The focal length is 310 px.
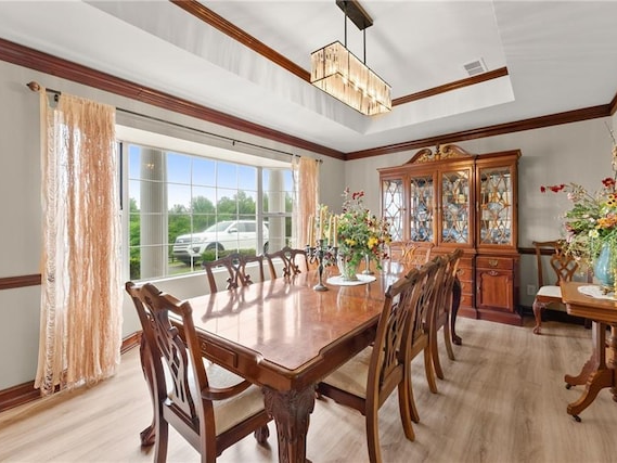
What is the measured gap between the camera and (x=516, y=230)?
139 inches

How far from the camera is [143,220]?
125 inches

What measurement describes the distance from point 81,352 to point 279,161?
9.57ft

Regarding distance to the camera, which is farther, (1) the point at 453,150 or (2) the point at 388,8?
(1) the point at 453,150

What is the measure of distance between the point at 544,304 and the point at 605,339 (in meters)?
1.21

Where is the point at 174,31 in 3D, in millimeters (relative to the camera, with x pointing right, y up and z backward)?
(-906, 1344, -2060)

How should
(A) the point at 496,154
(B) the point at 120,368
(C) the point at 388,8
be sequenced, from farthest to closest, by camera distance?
(A) the point at 496,154, (B) the point at 120,368, (C) the point at 388,8

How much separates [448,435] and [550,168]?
338cm

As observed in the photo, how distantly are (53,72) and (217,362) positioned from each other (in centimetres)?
239

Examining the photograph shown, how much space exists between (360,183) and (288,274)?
2.92 m

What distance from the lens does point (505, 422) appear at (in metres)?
1.84

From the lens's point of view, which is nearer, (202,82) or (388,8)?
(388,8)

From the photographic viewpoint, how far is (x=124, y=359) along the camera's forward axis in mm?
2680

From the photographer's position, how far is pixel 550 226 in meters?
3.64

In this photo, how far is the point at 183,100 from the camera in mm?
2960

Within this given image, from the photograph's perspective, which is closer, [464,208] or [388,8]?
[388,8]

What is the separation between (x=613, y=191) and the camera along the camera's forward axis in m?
1.84

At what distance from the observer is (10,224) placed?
202cm

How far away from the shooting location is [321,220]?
2206 millimetres

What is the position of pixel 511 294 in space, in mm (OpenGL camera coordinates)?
(2291, -711, -3478)

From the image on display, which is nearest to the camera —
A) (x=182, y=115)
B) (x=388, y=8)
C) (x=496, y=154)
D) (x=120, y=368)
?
(x=388, y=8)

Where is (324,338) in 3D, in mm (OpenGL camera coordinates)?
(68, -449, -1281)

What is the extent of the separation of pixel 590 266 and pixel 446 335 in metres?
1.16
